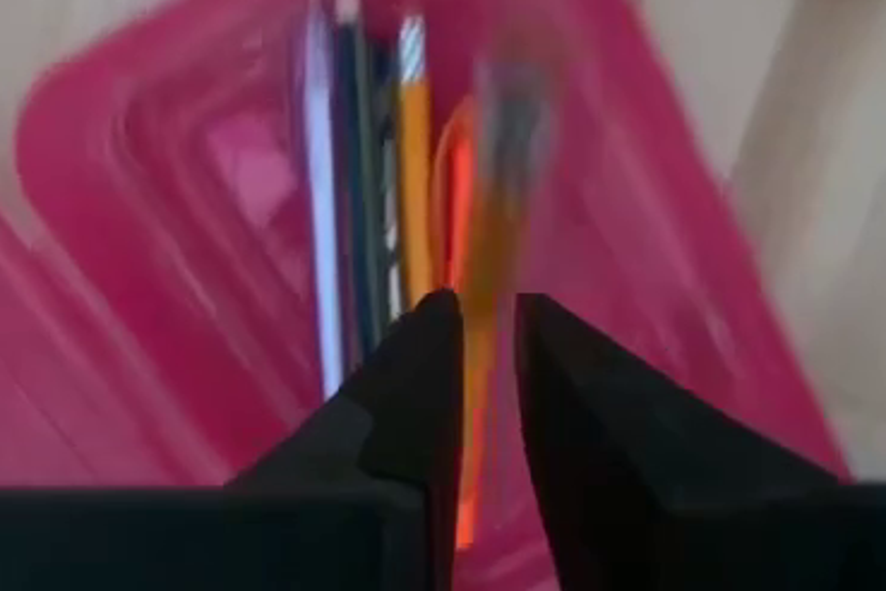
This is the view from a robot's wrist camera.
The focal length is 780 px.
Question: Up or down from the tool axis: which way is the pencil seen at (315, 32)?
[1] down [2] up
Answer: 2

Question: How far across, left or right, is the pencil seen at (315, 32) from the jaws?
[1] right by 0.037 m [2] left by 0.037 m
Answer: 2

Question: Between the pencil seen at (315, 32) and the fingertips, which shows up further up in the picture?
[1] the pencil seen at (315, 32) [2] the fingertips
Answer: 1

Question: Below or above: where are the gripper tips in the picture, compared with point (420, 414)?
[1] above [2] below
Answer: 1

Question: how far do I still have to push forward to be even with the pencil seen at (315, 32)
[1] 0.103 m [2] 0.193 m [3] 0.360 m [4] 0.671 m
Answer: 1

